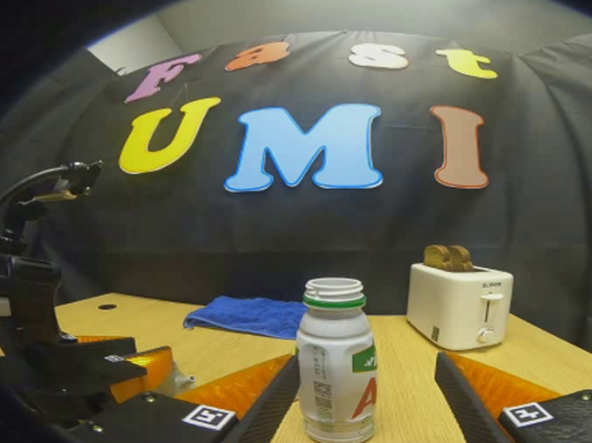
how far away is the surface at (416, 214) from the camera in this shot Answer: Approx. 22.3 inches
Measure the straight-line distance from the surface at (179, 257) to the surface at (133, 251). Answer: Approx. 5.2 inches
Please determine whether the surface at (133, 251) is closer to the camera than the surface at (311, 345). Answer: No
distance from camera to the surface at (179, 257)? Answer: Approx. 26.2 inches
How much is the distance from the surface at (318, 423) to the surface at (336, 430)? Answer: Approx. 0.6 inches
